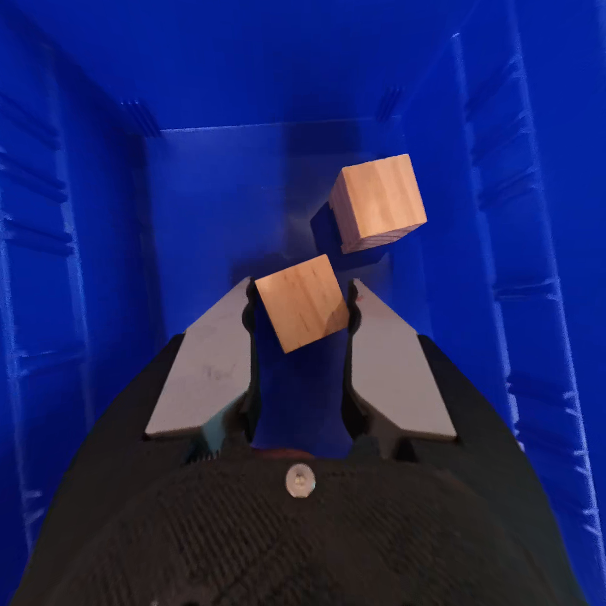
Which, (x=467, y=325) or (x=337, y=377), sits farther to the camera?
(x=337, y=377)

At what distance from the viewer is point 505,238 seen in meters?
0.119

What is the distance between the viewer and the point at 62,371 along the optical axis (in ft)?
0.327

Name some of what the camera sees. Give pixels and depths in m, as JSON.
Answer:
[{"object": "plain-faced wooden cube", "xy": [300, 301], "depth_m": 0.129}, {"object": "blue bin", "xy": [98, 229], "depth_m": 0.127}]

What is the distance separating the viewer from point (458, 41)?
0.129 m

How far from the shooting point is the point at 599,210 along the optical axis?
8.8 cm

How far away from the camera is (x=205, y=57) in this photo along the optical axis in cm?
12.5

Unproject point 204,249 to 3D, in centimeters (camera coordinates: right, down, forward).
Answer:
(-6.4, -3.4, 16.5)

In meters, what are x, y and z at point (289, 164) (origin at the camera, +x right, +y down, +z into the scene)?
(-0.009, -0.093, 0.172)

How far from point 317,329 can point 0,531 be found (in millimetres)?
123

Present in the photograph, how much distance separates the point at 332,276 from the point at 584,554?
0.514 feet

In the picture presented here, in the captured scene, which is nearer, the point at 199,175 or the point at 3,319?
the point at 3,319

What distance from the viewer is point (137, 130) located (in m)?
0.159

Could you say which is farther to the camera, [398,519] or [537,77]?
[537,77]

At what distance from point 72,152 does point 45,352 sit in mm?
91

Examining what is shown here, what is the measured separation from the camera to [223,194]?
0.168 m

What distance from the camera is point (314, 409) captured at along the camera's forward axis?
16.7cm

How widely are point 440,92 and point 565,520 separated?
219mm
